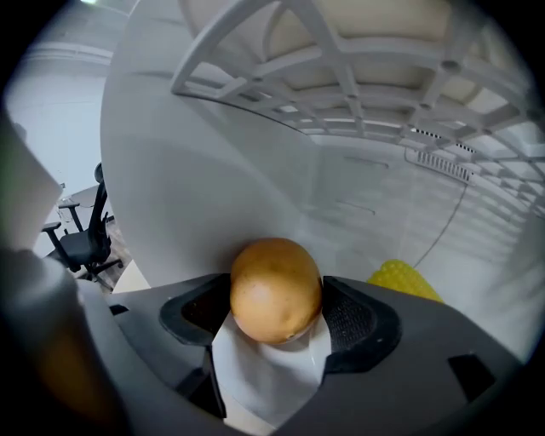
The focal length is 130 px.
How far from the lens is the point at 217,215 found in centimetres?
8.9

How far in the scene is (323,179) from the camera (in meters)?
0.167

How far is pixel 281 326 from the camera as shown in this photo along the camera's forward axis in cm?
6.1

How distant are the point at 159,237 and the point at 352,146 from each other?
20.7cm

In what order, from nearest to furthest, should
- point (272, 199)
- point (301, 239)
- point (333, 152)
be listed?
point (272, 199) → point (333, 152) → point (301, 239)

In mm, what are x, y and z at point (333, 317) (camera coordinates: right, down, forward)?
(39, 66, 66)

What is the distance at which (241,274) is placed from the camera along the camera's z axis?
2.87 inches

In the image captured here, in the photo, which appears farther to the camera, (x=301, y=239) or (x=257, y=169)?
(x=301, y=239)

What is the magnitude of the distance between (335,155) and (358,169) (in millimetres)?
35

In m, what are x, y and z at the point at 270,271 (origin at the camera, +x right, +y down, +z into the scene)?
(-0.002, 0.031, 0.068)

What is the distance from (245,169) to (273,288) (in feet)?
0.274

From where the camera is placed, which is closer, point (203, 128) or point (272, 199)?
point (203, 128)

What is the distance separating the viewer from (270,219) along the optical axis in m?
0.138

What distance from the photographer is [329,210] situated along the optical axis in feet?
0.559

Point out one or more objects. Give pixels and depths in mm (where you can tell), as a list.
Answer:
- yellow corn cob (405, 278)
- wire shelf (341, 50)
- round orange-brown fruit (276, 289): 64 mm

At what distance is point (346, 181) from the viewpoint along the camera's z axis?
0.490ft

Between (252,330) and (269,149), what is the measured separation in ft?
0.447

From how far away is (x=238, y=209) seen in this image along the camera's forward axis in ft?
0.333
